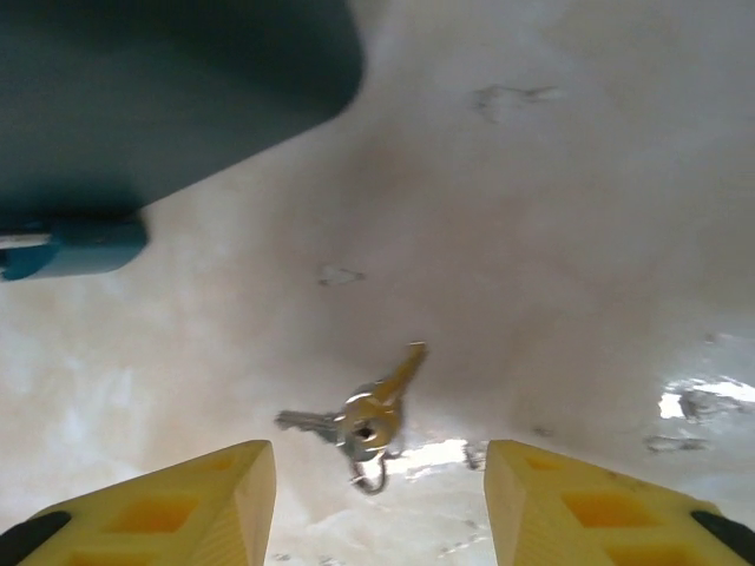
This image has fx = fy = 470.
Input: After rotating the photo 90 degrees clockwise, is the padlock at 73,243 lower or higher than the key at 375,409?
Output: Higher
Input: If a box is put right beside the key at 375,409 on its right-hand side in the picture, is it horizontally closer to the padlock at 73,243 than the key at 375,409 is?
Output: No
